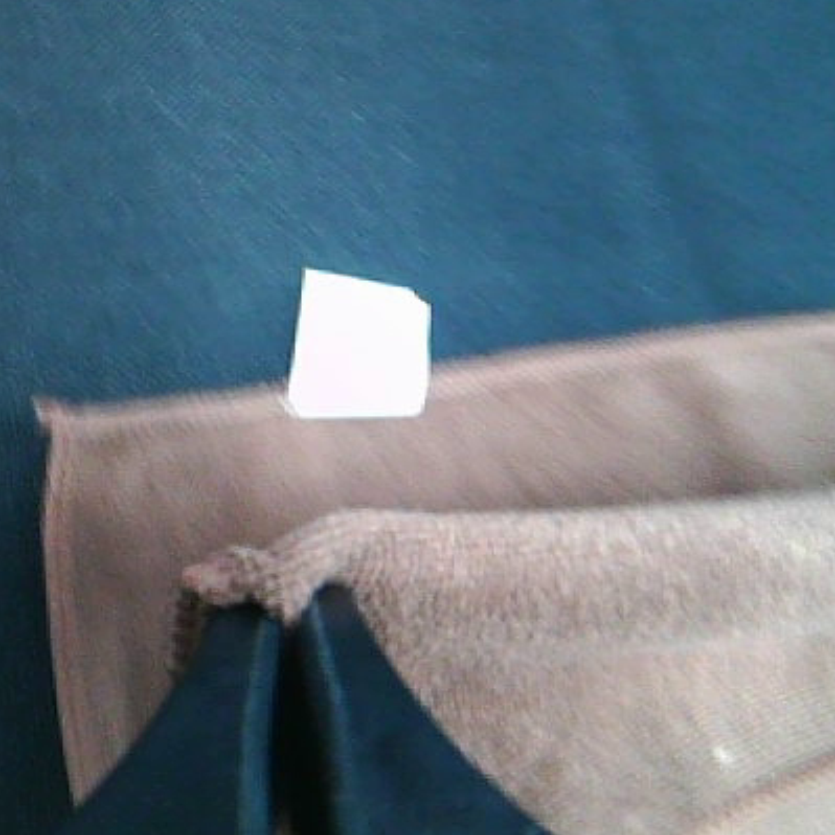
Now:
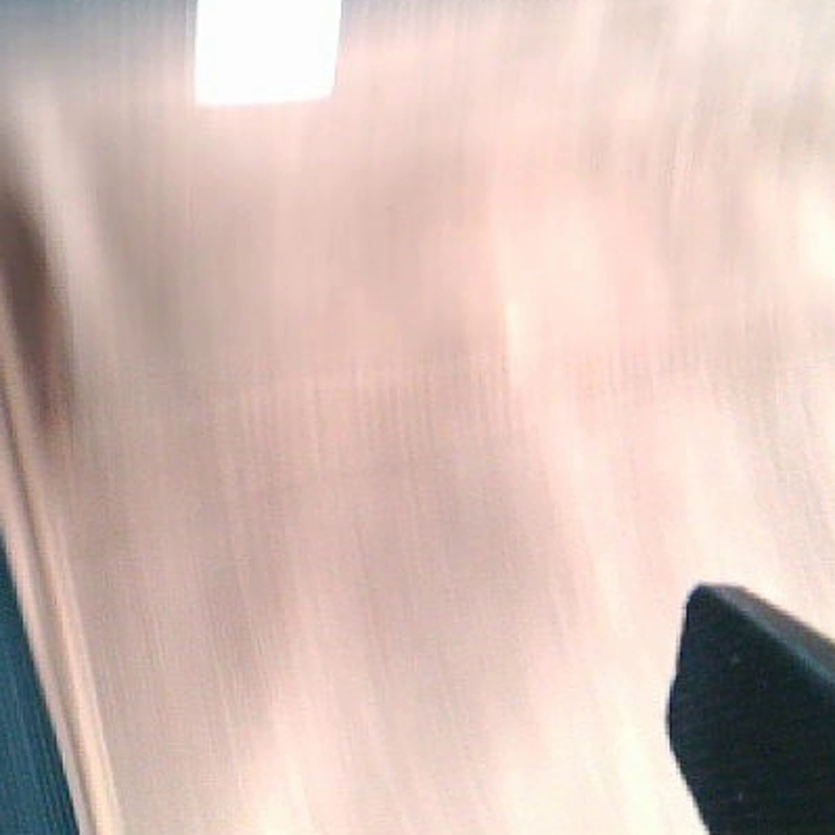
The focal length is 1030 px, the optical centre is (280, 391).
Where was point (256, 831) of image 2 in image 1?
out of view
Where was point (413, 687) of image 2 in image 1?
out of view
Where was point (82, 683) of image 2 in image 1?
out of view
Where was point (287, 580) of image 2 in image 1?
out of view
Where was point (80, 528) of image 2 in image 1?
out of view
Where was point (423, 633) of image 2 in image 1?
out of view
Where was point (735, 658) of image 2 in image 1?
on the gripper
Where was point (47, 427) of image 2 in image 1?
out of view
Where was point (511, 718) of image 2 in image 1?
out of view
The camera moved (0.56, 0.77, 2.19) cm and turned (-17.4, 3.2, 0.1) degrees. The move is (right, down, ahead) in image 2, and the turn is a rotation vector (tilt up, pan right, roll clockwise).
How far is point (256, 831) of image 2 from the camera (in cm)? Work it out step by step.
Same point in image 1: out of view, so can't triangulate
Depth by eye ≈ 18.4 cm
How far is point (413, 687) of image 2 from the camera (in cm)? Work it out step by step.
Same point in image 1: out of view, so can't triangulate
Depth by eye ≈ 19.5 cm
